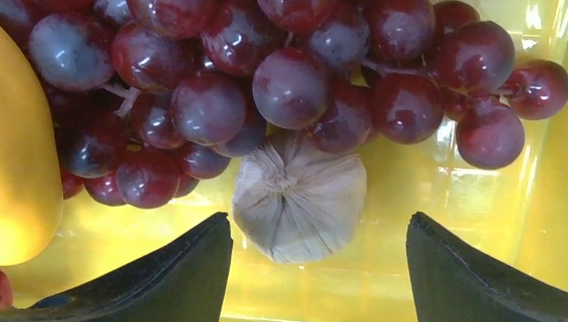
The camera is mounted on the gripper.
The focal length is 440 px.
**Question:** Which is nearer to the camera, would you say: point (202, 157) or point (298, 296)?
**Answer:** point (202, 157)

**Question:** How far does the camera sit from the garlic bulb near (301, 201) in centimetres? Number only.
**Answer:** 13.9

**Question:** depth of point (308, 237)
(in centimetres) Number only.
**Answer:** 14.3

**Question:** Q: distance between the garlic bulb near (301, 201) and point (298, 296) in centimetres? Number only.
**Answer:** 7.7

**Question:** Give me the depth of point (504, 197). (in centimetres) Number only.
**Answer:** 16.5

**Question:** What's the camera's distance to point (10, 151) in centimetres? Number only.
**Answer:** 10.9

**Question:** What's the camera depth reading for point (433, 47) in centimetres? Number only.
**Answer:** 12.4

